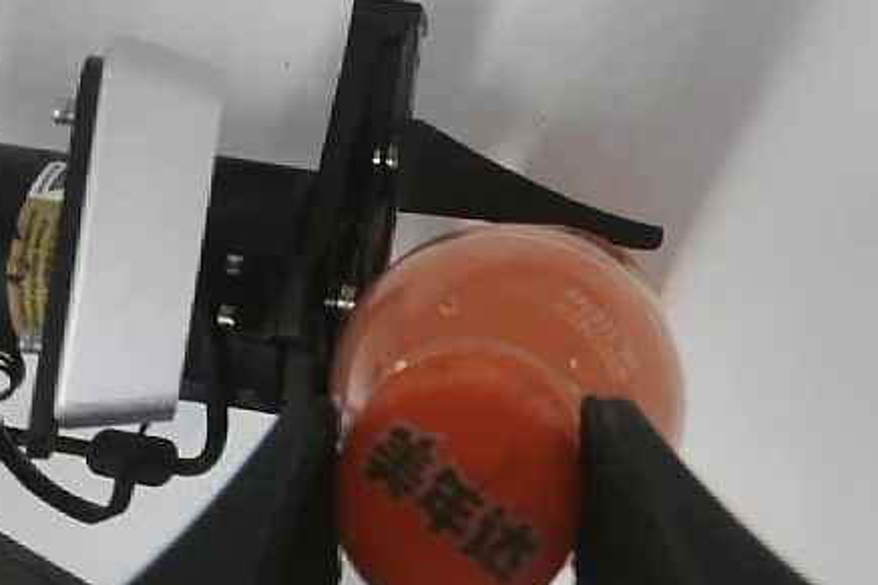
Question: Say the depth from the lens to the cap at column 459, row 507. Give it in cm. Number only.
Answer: 10.8

